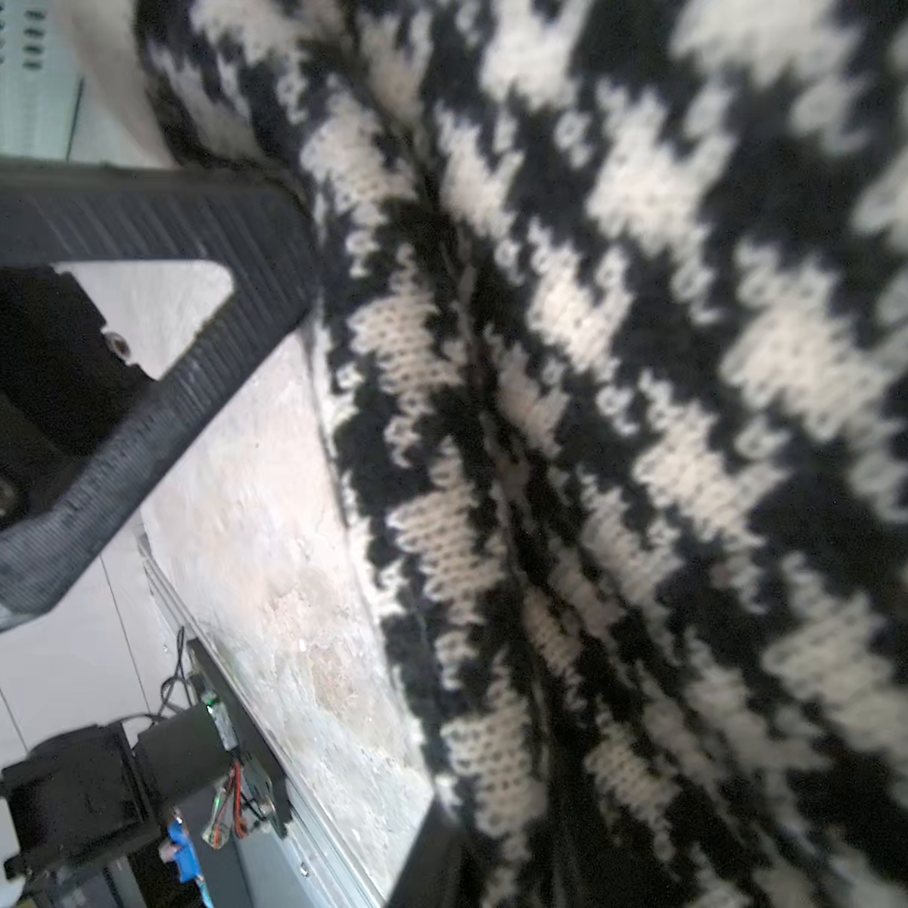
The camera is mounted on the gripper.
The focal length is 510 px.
Input: Operator question: how far should I jog the arm left/right and up/down to center on the black-and-white houndstooth scarf?
Output: 32 mm to the right, then 74 mm up
Input: If I'm looking through this camera, how far away is the black-and-white houndstooth scarf?
Output: approximately 61 mm
